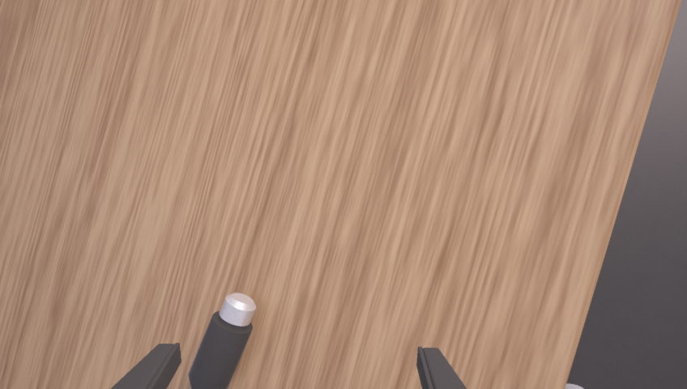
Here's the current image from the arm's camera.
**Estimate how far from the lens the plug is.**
I'd estimate 217 mm.

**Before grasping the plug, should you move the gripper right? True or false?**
False

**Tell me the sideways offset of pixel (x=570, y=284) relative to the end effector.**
112 mm to the right, more or less.

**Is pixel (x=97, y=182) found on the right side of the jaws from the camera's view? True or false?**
False

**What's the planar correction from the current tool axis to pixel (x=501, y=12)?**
Needs 90 mm to the right and 119 mm up to point at pixel (x=501, y=12).

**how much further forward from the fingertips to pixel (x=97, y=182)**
Pixel (x=97, y=182): 159 mm.

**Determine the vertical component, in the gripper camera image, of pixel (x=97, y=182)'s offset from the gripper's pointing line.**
18 mm up relative to the gripper axis.

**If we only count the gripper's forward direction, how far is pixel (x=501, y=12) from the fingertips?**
Pixel (x=501, y=12) is 94 mm ahead.

